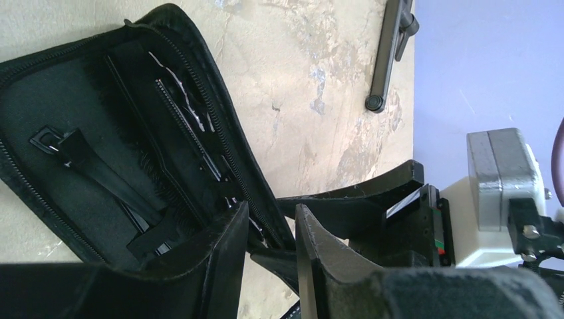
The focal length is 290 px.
1. Give the along-axis distance from the fingertip plane to the black case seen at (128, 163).
A) 4.7 cm
B) 2.4 cm
A
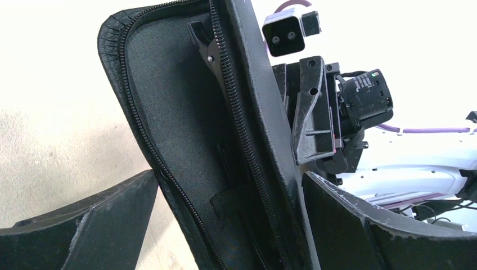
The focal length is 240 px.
2. Give the along-axis distance from the fingertip plane to the pouch. Give it in cm.
0.7 cm.
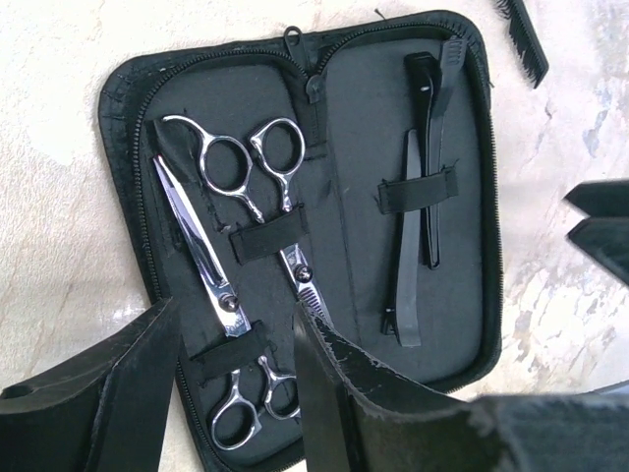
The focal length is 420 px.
3. Give the along-axis distance from the fingertip plane to the black zip case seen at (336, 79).
A) 7.0 cm
B) 11.5 cm
C) 4.2 cm
D) 2.6 cm
B
